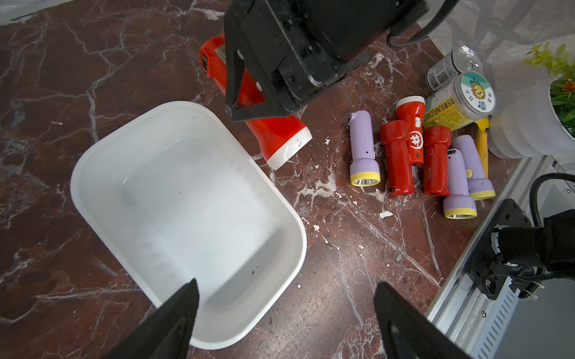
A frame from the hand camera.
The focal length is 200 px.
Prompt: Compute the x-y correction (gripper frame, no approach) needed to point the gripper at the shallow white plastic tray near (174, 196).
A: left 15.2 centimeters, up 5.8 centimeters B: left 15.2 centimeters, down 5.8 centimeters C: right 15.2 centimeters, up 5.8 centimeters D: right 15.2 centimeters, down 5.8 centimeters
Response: B: left 15.2 centimeters, down 5.8 centimeters

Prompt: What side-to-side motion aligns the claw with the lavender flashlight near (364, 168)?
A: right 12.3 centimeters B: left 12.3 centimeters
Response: A: right 12.3 centimeters

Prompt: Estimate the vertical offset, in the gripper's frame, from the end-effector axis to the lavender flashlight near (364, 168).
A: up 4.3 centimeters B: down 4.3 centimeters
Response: B: down 4.3 centimeters

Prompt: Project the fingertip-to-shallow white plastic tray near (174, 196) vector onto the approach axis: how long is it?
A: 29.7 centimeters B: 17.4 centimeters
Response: B: 17.4 centimeters

